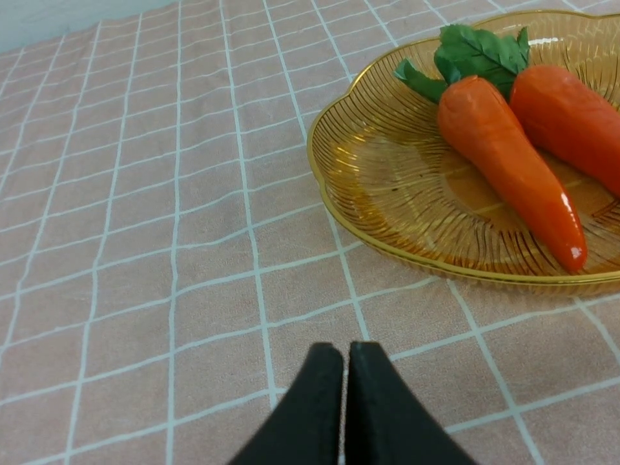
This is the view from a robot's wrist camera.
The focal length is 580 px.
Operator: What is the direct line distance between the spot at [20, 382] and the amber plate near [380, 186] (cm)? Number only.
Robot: 22.1
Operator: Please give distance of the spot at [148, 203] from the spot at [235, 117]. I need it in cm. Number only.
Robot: 10.6
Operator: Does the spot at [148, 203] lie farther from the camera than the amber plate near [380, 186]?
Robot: yes
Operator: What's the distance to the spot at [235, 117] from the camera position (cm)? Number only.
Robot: 46.1
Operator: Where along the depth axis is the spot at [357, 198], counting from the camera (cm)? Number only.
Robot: 33.2
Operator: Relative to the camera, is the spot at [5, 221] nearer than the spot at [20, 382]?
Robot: no
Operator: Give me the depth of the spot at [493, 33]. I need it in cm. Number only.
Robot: 38.6
